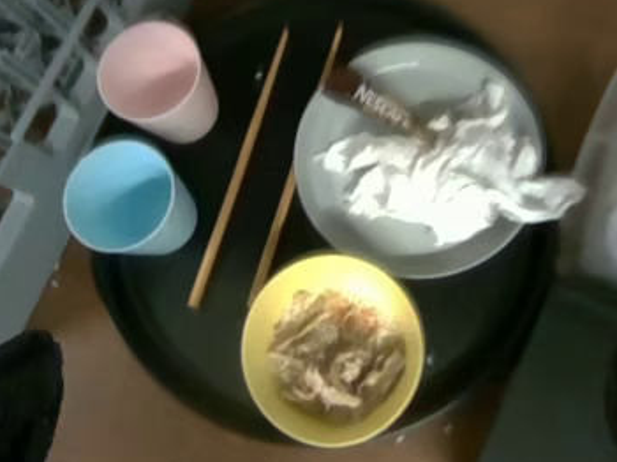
Because of the pink cup, which side of the frame is the safe lane, right or left? Right.
Which way should a virtual pan shift the view, right or left, so that the pink cup drifts toward the centre? Left.
